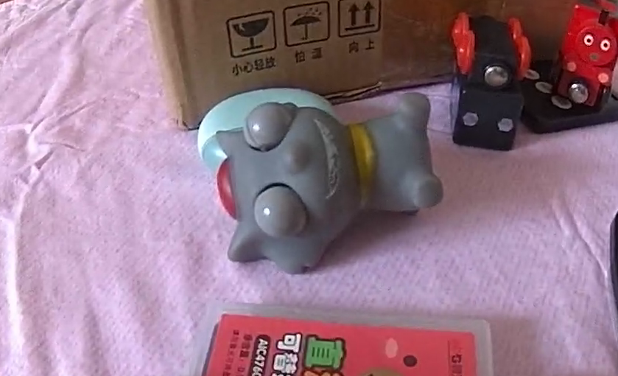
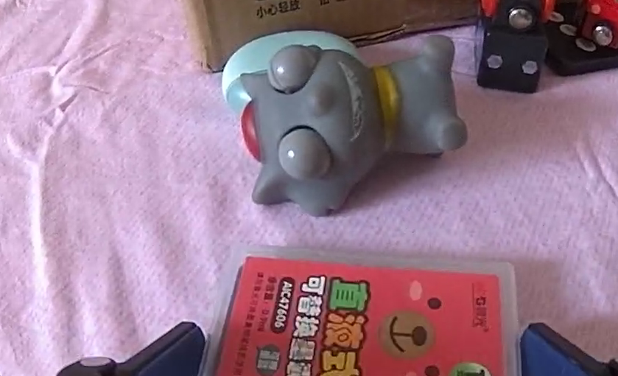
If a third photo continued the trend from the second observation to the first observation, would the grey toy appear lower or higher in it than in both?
Lower.
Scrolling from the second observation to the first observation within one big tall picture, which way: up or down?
Up.
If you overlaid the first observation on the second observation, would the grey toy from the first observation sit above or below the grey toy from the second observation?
Below.
